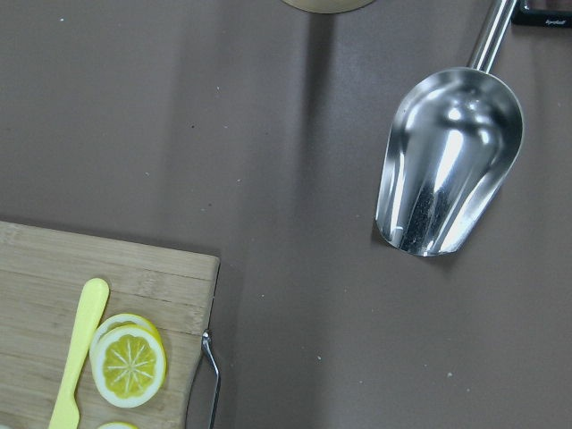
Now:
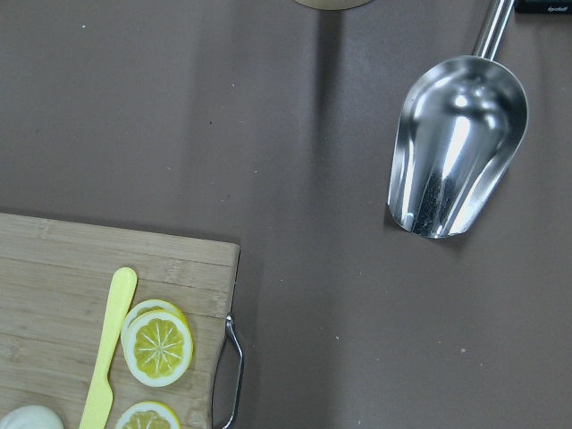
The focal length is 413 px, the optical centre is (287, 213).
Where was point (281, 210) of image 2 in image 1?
[264, 221]
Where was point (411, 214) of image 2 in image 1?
[400, 230]
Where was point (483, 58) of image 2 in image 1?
[478, 70]
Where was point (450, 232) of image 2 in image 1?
[439, 250]
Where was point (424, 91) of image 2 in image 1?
[417, 102]
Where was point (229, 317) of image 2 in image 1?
[206, 334]
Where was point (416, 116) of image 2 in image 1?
[408, 128]
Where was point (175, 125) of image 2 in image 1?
[155, 128]
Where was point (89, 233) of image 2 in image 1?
[60, 241]
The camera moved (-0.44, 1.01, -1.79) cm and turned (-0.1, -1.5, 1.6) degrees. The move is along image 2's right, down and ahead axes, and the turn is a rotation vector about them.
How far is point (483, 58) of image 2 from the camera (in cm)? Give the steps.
Match in image 1: (478, 70)
Lens distortion: small
With the camera's turn undone = (478, 70) rotated by (0.1, 1.5, -1.6) degrees = (487, 62)
Disparity in x = 487 - 483 = 4 px, too small to triangulate
Depth by eye ≈ 32.8 cm
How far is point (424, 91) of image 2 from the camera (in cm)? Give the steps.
Match in image 1: (417, 102)
Lens distortion: small
With the camera's turn undone = (417, 102) rotated by (0.1, 1.5, -1.6) degrees = (426, 97)
Disparity in y = 97 - 91 = 6 px, too small to triangulate
Depth by eye ≈ 34.6 cm
